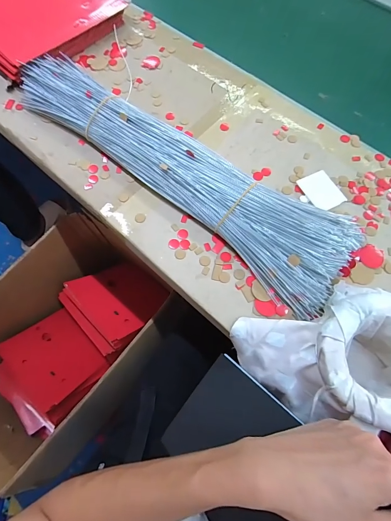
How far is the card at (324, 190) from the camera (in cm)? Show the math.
Edges: (308, 175), (334, 207)
Real size ≈ 5.6 cm
Size in the image = √((334 - 308)² + (207 - 175)²) = 41 px
Focal length ≈ 300 px
Distance = focal length · real size / size in the image = 300 · 5.6 / 41 = 41.0 cm
